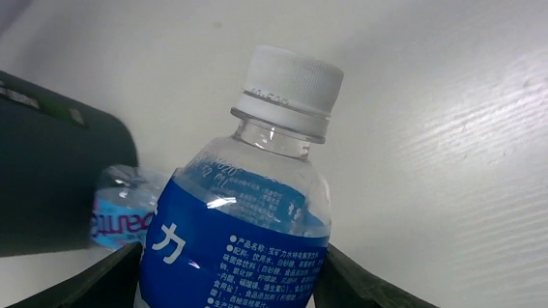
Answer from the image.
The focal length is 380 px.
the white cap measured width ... 1.1 inches
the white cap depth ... 4.3 inches
